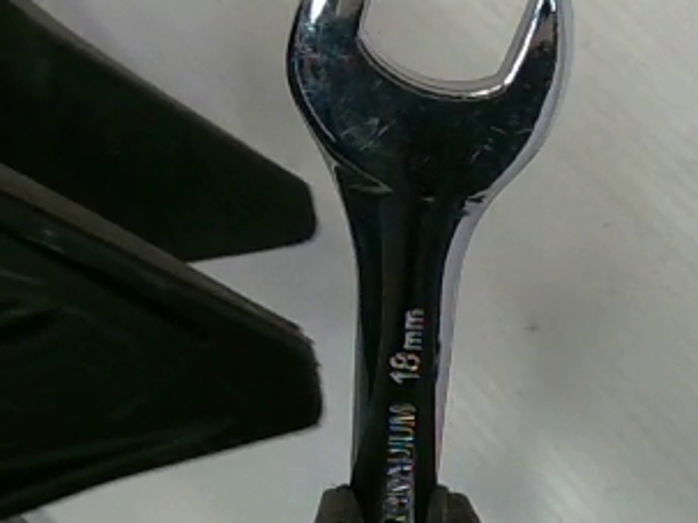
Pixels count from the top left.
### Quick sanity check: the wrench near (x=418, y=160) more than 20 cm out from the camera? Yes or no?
no

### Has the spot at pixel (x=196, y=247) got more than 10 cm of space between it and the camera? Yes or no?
yes

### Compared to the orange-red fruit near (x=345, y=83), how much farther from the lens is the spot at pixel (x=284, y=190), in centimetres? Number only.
not visible

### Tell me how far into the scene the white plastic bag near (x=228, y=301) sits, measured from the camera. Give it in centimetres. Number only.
not in frame

